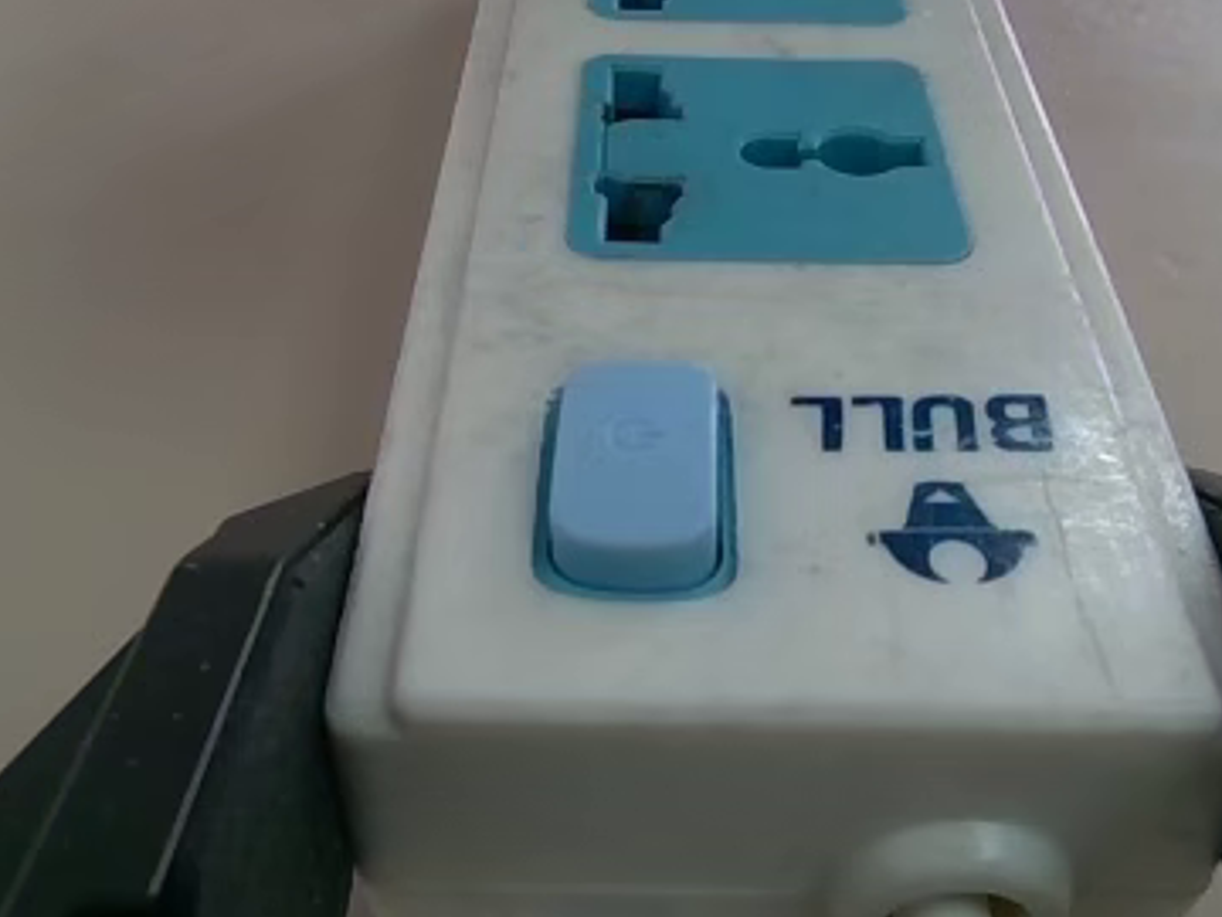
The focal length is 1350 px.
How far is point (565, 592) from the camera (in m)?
0.084
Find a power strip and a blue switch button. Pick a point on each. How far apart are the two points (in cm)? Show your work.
Power strip: at (789, 609), depth ≈ 8.3 cm
Blue switch button: at (639, 466), depth ≈ 8.7 cm
Difference in the image plane ≈ 1.3 cm
Depth difference = 8.7 - 8.3 = 0.4 cm
Straight-line distance = √(difference in the image plane² + depth difference²) = √(1.3² + 0.4²) = 1.4 cm
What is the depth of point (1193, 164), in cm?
18.0
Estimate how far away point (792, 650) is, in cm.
8.1
